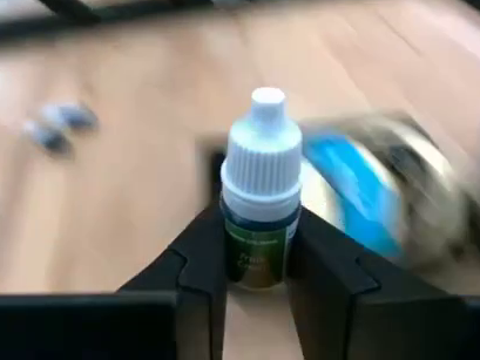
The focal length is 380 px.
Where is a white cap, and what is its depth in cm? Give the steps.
Position in the image: (262, 165)
Edge pixels: (261, 88), (261, 221)
Size in pixels = 221 − 88 = 133 px
Real size ≈ 2.7 cm
Depth = focal length × real size / size in pixels = 380 × 2.7 / 133 = 7.7 cm
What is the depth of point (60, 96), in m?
0.412
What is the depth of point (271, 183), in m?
0.074
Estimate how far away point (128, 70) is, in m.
0.437
